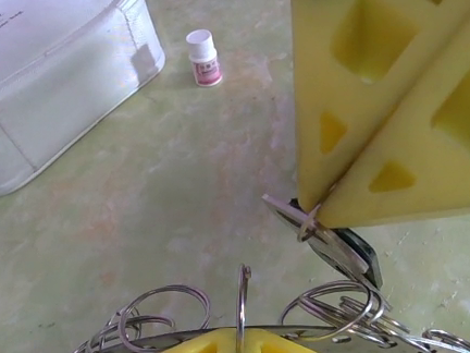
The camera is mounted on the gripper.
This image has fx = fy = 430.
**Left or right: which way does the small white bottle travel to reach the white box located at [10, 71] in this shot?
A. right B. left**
B. left

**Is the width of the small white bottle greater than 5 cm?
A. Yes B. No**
B. No

